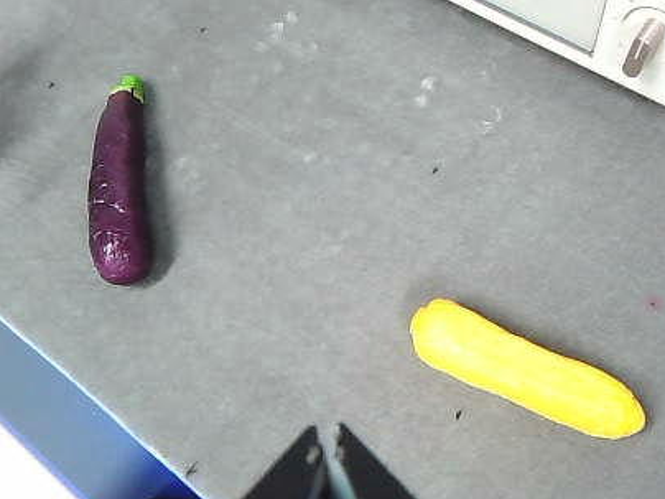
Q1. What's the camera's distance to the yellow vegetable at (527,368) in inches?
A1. 15.6 inches

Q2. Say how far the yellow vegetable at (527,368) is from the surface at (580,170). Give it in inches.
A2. 5.9 inches

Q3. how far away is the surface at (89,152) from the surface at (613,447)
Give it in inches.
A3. 15.6 inches

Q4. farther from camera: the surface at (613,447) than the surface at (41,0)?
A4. No

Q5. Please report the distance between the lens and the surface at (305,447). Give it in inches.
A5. 4.6 inches

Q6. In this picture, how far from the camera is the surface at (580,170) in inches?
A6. 18.8 inches

